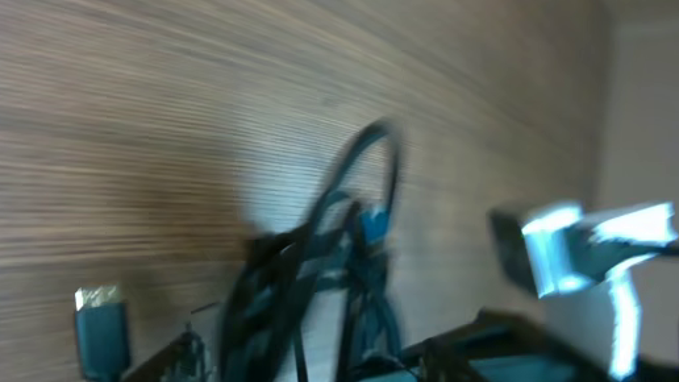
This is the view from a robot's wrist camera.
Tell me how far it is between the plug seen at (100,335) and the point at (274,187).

118 mm

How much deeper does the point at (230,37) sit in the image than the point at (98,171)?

45 mm

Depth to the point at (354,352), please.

181 mm

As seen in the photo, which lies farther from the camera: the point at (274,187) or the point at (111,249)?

The point at (274,187)

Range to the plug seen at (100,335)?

183 mm

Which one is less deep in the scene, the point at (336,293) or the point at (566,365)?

The point at (566,365)

